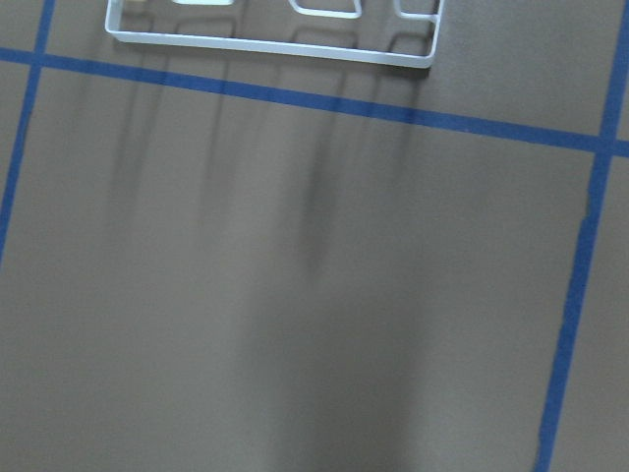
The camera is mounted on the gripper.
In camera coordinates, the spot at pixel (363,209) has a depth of 299 millimetres.
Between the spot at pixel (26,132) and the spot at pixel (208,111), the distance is 147 millimetres.
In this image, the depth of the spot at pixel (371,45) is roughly 300 millimetres.
